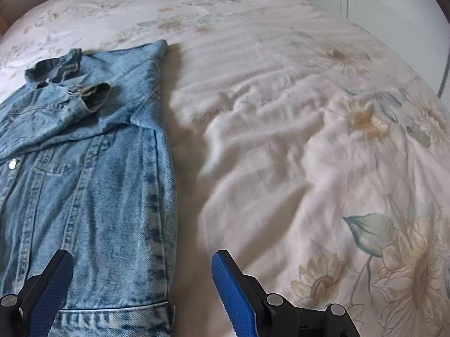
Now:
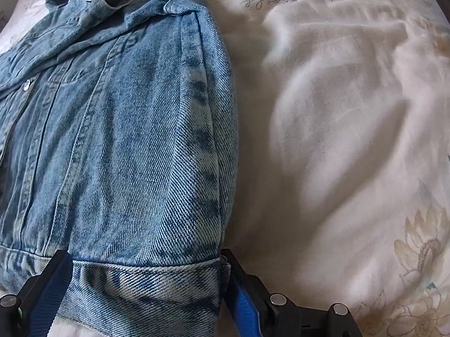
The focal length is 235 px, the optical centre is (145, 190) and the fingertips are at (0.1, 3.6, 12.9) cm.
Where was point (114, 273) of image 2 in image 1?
[105, 314]
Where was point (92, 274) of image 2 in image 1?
[88, 317]
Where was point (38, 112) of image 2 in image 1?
[28, 195]
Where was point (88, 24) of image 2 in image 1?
[69, 121]
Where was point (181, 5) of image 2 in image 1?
[145, 122]
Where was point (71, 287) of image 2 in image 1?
[70, 328]
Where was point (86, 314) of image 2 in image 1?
out of view
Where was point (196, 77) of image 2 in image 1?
[152, 191]
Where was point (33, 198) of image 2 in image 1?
[31, 265]
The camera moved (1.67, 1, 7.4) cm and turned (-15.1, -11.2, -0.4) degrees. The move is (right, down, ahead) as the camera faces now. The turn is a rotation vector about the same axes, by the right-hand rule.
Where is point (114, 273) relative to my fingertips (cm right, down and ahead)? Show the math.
Match in image 1: (105, 314)
Lens distortion: too large to triangulate
Estimated depth ≈ 9.9 cm
Right of the camera ≈ -1.3 cm
Down from the camera ≈ 3.7 cm
Offset = (right, down, depth) - fingertips = (-1.3, 3.7, 9.9) - (0.1, 3.6, 12.9) = (-1.4, 0.1, -3.0) cm
Between the fingers? maybe
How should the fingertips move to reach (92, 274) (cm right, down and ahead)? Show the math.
Match in image 1: (88, 317)
Lens distortion: too large to triangulate
Estimated depth ≈ 11.3 cm
Right of the camera ≈ -2.7 cm
Down from the camera ≈ 4.3 cm
Offset = (right, down, depth) - fingertips = (-2.7, 4.3, 11.3) - (0.1, 3.6, 12.9) = (-2.8, 0.7, -1.6) cm
Between the fingers? maybe
